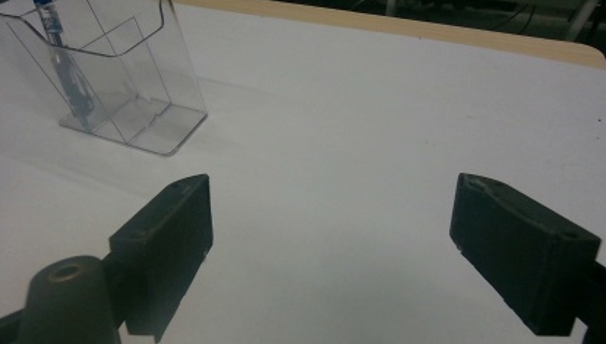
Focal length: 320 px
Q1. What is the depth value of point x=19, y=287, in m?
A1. 0.185

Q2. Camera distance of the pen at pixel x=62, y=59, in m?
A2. 0.202

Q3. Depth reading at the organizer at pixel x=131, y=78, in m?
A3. 0.199

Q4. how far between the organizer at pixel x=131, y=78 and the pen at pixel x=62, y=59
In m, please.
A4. 0.048

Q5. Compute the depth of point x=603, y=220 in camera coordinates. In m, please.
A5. 0.198

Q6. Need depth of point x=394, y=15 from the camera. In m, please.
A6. 1.493

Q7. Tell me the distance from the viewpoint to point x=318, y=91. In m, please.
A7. 0.295

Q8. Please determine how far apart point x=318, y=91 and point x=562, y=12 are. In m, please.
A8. 1.808

